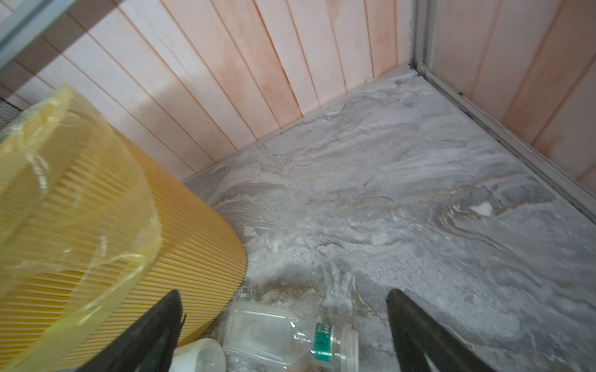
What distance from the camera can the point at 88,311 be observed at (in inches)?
7.10

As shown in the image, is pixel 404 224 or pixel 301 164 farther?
pixel 301 164

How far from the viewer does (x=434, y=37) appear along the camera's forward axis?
418 mm

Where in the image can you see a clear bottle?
(290, 341)

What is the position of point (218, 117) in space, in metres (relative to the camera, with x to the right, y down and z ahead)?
(-0.165, -0.151, 0.513)

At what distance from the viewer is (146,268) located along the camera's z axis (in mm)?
207

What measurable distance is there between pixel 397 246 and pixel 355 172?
0.454 ft

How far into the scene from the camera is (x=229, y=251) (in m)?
0.338

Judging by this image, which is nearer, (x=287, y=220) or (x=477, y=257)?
(x=477, y=257)

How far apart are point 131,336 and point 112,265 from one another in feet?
0.498

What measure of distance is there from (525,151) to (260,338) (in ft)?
1.519

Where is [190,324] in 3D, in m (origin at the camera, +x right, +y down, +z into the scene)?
(-0.145, 0.200, 0.316)

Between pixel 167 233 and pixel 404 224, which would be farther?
pixel 404 224

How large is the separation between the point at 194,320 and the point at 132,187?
0.227m

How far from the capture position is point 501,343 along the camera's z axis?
8.31 inches

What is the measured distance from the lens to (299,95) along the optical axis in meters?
0.503

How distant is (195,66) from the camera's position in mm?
422

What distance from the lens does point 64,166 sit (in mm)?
155
